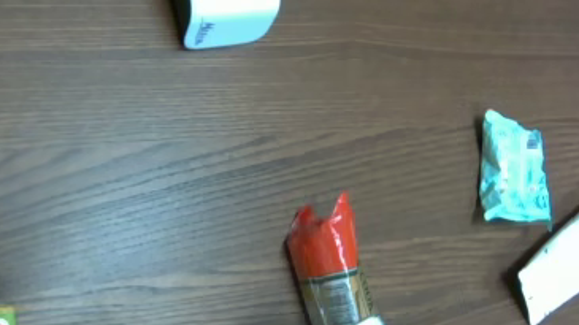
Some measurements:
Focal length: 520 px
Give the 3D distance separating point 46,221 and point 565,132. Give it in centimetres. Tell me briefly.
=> Close to 62.4 cm.
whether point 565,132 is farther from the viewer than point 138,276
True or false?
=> True.
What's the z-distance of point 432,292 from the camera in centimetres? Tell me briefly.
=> Looks like 55.3 cm.
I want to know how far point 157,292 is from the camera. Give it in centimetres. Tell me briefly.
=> Its depth is about 42.7 cm.
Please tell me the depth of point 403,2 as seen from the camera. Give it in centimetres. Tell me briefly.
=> The depth is 64.1 cm.
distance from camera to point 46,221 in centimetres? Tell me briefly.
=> That's 40.1 cm.
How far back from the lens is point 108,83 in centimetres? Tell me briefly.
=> Looks like 45.6 cm.
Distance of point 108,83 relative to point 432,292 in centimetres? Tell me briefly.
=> About 38.5 cm apart.
